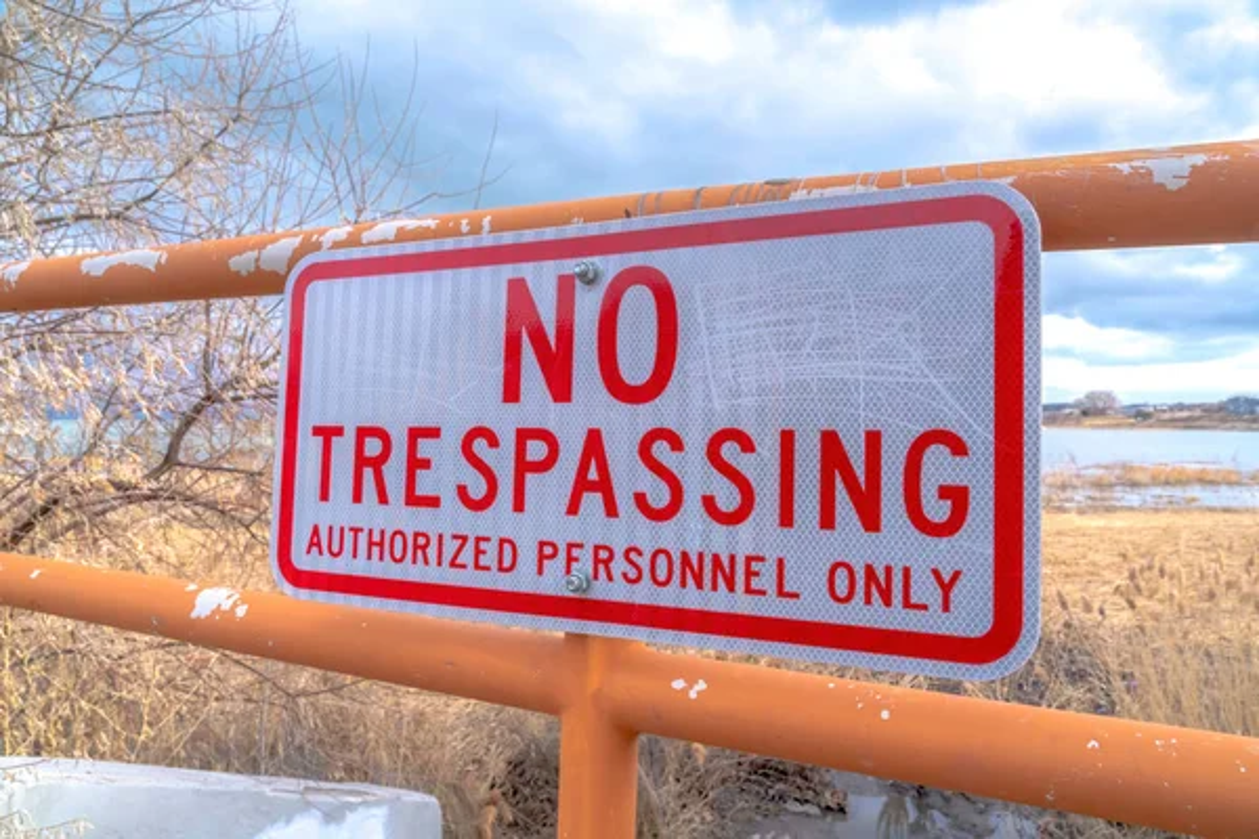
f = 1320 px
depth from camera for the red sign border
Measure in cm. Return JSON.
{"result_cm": 102.2}
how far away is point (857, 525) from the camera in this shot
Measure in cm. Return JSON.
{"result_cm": 97.3}
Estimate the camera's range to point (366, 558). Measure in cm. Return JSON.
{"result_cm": 119.7}
